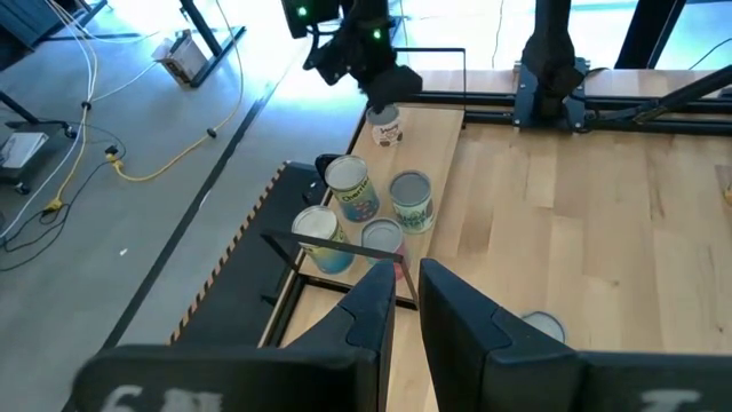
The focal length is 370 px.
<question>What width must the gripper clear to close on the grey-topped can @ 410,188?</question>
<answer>5.7 centimetres</answer>
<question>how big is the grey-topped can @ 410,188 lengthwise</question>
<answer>10.0 centimetres</answer>
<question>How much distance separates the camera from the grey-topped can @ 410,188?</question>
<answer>55.9 centimetres</answer>
